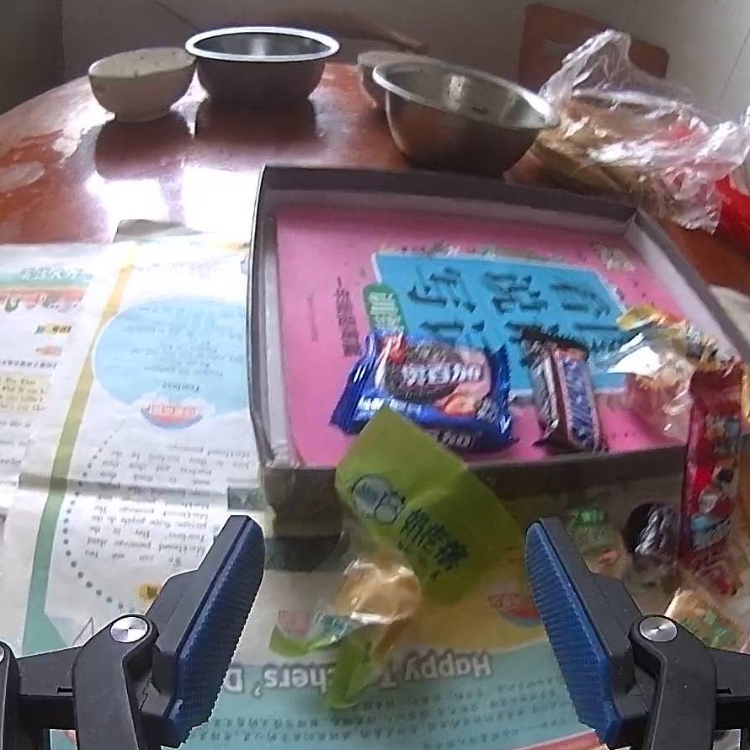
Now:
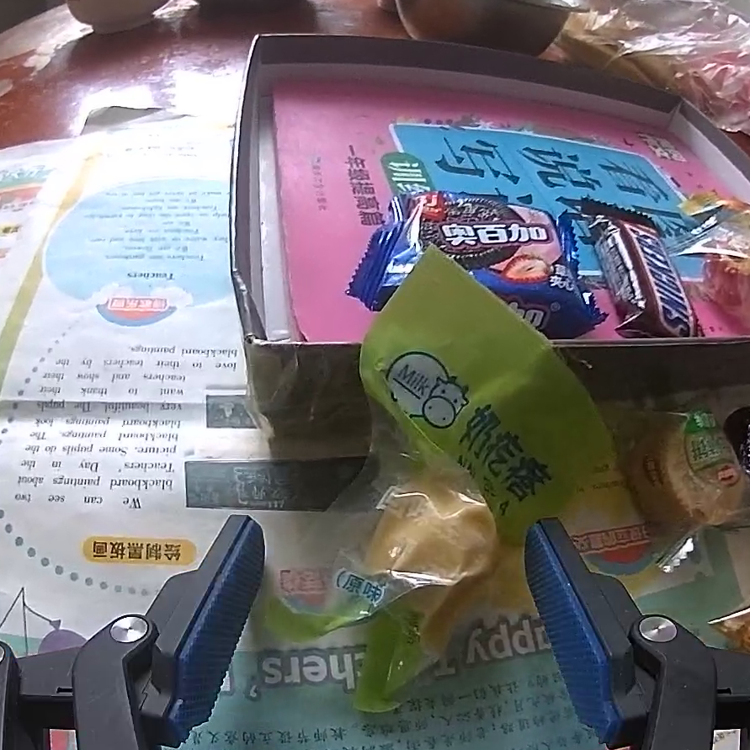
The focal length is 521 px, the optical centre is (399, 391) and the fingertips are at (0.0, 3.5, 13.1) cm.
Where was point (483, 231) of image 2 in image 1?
[432, 371]
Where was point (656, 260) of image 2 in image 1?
[575, 385]
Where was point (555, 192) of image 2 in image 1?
[504, 318]
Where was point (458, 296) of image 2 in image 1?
[401, 438]
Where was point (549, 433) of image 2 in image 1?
[466, 525]
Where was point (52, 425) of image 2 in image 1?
[111, 501]
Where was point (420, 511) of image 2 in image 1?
[371, 576]
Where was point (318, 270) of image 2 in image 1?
[310, 395]
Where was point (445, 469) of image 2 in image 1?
[389, 549]
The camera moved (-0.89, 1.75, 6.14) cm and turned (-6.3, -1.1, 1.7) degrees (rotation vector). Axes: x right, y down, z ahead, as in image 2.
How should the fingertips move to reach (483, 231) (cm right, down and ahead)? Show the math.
Match in image 1: (432, 371)
Lens distortion: too large to triangulate
Depth by eye ≈ 15.7 cm
Right of the camera ≈ 2.6 cm
Down from the camera ≈ -5.0 cm
From the fingertips = (right, down, depth) − fingertips = (2.6, -5.0, 15.7) − (0.0, 3.5, 13.1) = (2.6, -8.5, 2.6) cm
Between the fingers? no
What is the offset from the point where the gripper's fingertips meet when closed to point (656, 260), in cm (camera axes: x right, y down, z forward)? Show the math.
Match in image 1: (575, 385)
Lens distortion: too large to triangulate
Depth by eye ≈ 17.7 cm
Right of the camera ≈ 9.8 cm
Down from the camera ≈ -5.0 cm
From the fingertips = (right, down, depth) − fingertips = (9.8, -5.0, 17.7) − (0.0, 3.5, 13.1) = (9.8, -8.5, 4.6) cm
Between the fingers? no
